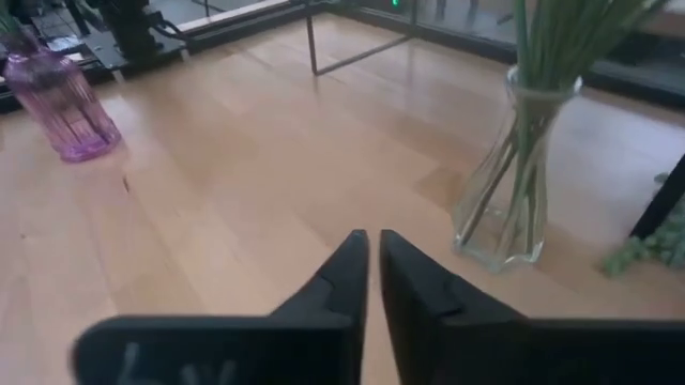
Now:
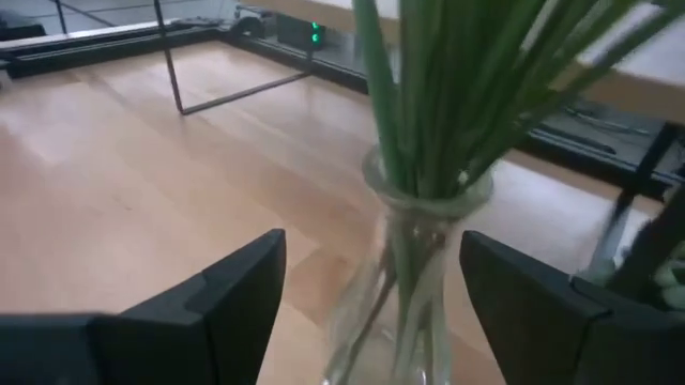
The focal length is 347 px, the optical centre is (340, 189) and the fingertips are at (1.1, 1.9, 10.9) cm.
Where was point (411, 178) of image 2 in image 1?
[534, 78]
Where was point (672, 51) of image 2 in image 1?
out of view
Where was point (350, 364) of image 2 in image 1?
[474, 223]
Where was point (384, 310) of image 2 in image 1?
[501, 183]
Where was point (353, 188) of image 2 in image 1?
[460, 126]
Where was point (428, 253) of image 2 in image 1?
[540, 130]
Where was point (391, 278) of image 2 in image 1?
[514, 149]
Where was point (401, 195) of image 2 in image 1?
[526, 90]
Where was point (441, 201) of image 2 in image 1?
[551, 92]
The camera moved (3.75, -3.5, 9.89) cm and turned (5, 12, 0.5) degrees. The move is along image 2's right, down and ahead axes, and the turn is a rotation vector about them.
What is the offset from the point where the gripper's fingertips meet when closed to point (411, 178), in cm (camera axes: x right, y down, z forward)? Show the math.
Same point in image 1: (534, 78)
Lens distortion: small
Without the rotation = (534, 78) rotated by (-5, -12, -0.5) degrees = (444, 117)
Shift in y = 117 − 178 = -61 px
Pixels from centre = 117 − 189 = -72 px
Depth = (focal length × move down − pixels from centre × move ahead) / shift = (347 × (-3.5) − (-72) × 9.89) / (-61) = (-1214.5 − (-712.08)) / (-61) = -502.42 / (-61) = 8.2 cm
Right of the camera = (x − centre x) × depth / focal length = (411 − 340) × 8.2 / 347 = 1.7 cm
Down from the camera = (y − centre y) × depth / focal length = (178 − 189) × 8.2 / 347 = -0.3 cm
From the fingertips = (right, down, depth) − fingertips = (1.7, -0.3, 8.2) − (1.1, 1.9, 10.9) = (0.6, -2.2, -2.7) cm
If I closed now, would that point be between the fingertips? no
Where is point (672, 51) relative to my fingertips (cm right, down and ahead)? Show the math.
Same point in image 1: out of view, so can't triangulate
Depth ≈ 13.3 cm
Right of the camera = (x − centre x) × depth / focal length = (672 − 340) × 13.3 / 347 = 12.7 cm
Down from the camera = (y − centre y) × depth / focal length = (51 − 189) × 13.3 / 347 = -5.3 cm
From the fingertips = (right, down, depth) − fingertips = (12.7, -5.3, 13.3) − (1.1, 1.9, 10.9) = (11.6, -7.2, 2.4) cm
If I closed now, would that point be between the fingertips? no
